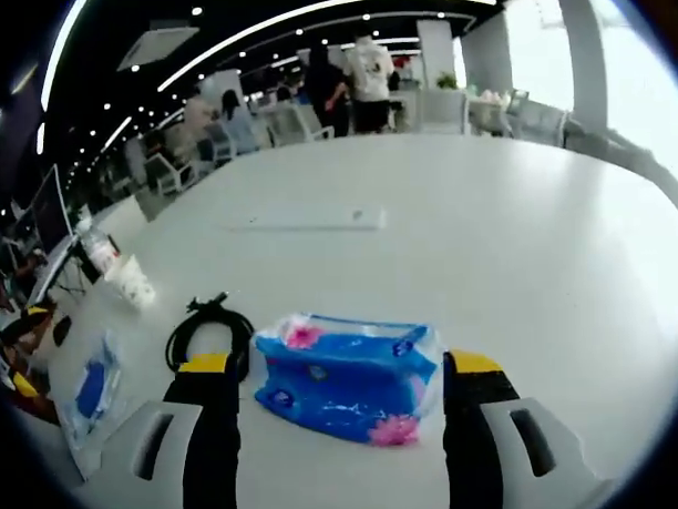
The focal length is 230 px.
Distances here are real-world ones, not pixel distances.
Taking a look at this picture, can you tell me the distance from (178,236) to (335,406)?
0.491m

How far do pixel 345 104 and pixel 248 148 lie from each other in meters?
1.226

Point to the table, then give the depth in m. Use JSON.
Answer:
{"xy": [512, 245], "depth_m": 0.241}

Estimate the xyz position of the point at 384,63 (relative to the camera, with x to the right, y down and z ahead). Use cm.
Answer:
(45.6, -188.6, 173.2)

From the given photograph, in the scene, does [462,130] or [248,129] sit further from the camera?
[248,129]

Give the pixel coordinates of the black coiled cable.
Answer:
(207, 328)

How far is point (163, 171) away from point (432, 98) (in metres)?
2.760

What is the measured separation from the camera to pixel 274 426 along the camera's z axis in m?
0.145

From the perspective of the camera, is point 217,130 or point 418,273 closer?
point 418,273

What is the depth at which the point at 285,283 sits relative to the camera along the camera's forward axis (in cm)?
27.1

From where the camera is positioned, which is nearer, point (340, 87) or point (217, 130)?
point (340, 87)

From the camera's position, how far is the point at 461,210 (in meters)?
0.318

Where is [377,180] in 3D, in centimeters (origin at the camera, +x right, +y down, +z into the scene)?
(7.5, -14.7, 44.5)

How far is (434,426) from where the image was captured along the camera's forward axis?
125mm

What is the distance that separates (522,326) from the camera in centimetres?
16.2

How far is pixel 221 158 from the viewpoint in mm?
2478

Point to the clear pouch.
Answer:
[89, 395]

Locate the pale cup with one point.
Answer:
(134,285)

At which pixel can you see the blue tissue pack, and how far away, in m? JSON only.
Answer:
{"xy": [351, 375], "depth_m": 0.149}

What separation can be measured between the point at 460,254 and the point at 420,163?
31.7cm

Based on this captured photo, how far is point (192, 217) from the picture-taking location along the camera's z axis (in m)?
0.506

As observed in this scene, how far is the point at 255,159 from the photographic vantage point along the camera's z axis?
83.3 centimetres
